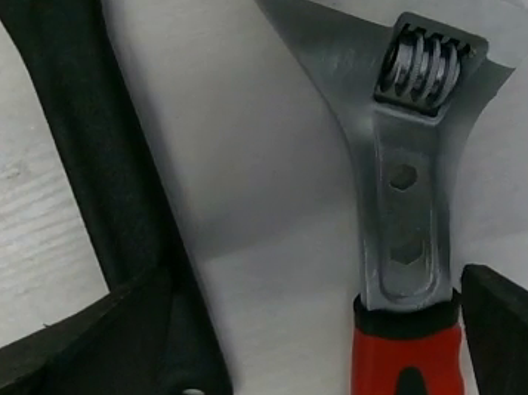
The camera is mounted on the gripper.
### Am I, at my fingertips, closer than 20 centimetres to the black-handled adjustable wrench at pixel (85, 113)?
Yes

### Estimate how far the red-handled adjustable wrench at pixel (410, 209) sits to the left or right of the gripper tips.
Should be 0.9 inches to the right.

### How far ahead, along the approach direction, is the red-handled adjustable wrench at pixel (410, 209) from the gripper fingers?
About 0.3 inches, forward only.

